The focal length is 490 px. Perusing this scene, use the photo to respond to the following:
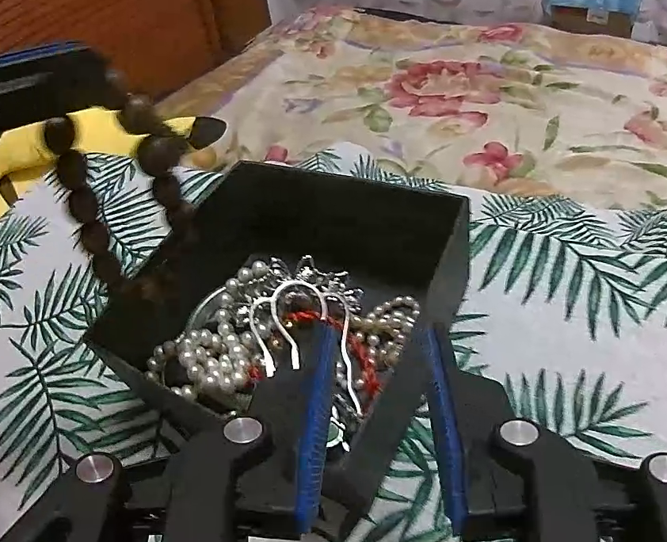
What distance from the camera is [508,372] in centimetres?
20.5

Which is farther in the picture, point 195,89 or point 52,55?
point 195,89

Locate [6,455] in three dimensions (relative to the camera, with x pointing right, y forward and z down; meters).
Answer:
(-0.186, 0.217, 0.109)

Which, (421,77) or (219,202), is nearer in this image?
(219,202)

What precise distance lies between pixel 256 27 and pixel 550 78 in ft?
5.309

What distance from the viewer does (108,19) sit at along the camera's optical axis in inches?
37.14

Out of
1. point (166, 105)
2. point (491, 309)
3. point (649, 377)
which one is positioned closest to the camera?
point (649, 377)

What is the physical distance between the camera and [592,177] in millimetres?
695

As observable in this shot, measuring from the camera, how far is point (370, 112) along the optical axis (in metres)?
0.953

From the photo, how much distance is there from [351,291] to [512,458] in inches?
6.47

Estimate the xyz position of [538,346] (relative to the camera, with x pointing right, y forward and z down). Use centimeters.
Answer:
(9.3, 21.0, 3.7)

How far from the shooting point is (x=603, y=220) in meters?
0.610

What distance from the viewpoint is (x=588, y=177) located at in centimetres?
69.7

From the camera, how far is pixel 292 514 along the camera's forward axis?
6.8 centimetres

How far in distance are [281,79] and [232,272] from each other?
3.029ft

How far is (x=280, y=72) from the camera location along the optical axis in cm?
109.4

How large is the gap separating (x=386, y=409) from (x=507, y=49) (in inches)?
45.22

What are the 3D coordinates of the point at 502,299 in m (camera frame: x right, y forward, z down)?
(0.083, 0.232, 0.015)

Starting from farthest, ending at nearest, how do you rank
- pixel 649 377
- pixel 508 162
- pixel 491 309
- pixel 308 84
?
pixel 308 84 > pixel 508 162 > pixel 491 309 > pixel 649 377

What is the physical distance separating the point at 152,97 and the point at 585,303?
1188 millimetres

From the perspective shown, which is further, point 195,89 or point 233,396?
point 195,89

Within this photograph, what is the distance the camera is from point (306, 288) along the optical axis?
0.744 ft

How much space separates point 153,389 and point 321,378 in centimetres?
10.8
